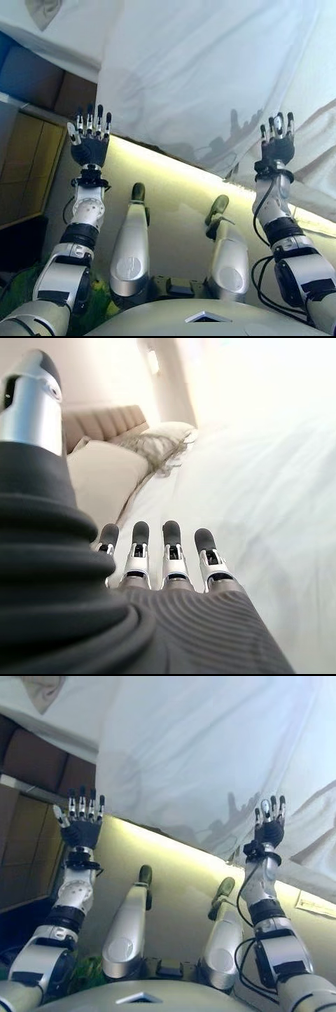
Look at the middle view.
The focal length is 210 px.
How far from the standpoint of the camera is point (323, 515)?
28.6 centimetres

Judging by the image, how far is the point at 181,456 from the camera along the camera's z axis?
3.444 feet

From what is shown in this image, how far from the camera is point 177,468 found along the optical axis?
2.873 feet

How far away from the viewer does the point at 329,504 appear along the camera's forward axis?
0.298 metres

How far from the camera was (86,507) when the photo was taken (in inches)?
22.36

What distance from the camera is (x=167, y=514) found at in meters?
0.567
